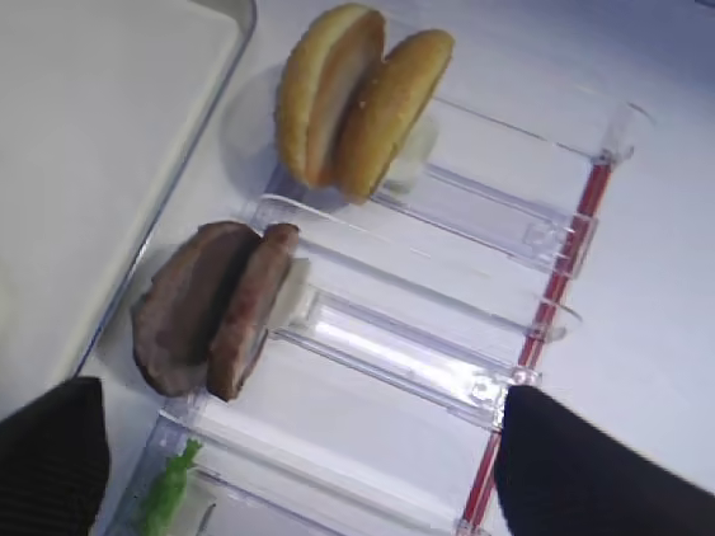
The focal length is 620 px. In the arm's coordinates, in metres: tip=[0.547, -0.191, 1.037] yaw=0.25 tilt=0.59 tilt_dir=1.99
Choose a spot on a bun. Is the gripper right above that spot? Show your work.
Bun: at (340, 45)
Spot straight below the gripper: (352, 412)
Gap right in the picture ~ 0.000 m
Gap up in the picture ~ 0.165 m
Picture right, in the arm's axes = (cos(yaw), sin(yaw)) = (cos(0.25), sin(0.25)) = (0.969, 0.247)
Picture up, in the arm's axes = (-sin(yaw), cos(yaw)) = (-0.247, 0.969)
Move = gap right * picture right + gap up * picture up = 0.000 * (0.969, 0.247) + 0.165 * (-0.247, 0.969) = (-0.041, 0.160) m
Goal = tip + move = (0.547, -0.191) + (-0.041, 0.160) = (0.506, -0.031) m
Length of the move = sqrt((-0.041)**2 + 0.160**2) = 0.165 m
Lined up (within 0.02 m)? 0.165 >= 0.02, so no
